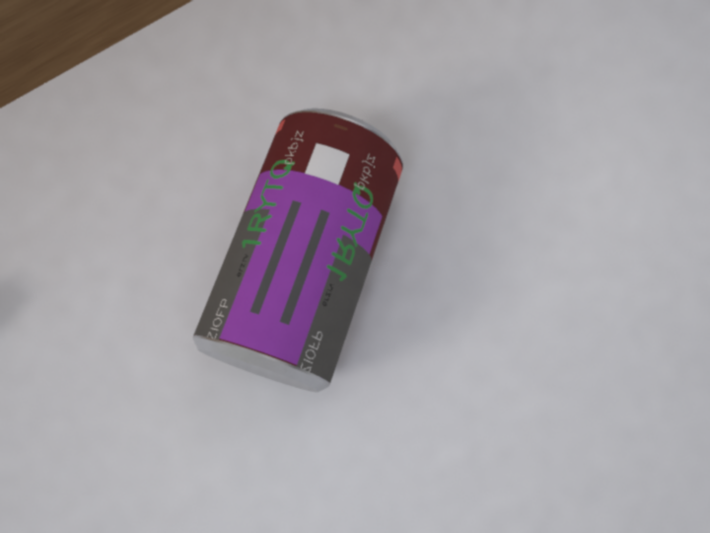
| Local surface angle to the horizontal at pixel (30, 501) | 0° |
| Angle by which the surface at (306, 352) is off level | 42° |
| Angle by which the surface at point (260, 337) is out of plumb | 84° |
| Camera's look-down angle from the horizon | 73° |
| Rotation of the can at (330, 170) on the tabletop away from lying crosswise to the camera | 72° |
